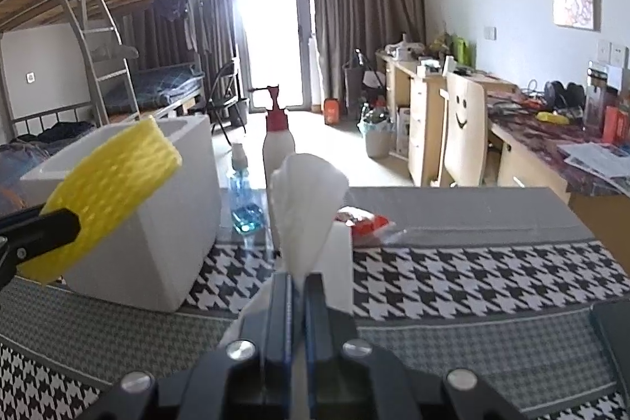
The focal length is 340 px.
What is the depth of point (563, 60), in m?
1.050
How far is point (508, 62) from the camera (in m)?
1.563
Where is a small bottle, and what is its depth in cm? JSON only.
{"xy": [247, 216], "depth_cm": 45.0}
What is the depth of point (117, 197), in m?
0.158
